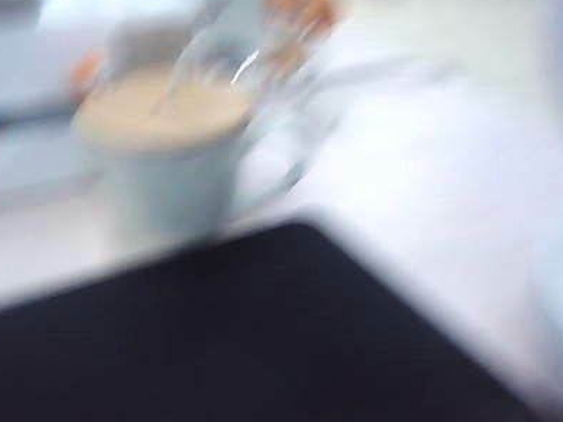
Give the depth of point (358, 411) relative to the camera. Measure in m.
0.280

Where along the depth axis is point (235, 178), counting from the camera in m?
0.376

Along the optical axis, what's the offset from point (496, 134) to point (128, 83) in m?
-0.129

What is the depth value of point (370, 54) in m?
0.696

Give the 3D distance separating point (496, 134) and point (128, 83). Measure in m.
0.295

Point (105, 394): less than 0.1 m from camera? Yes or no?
No.

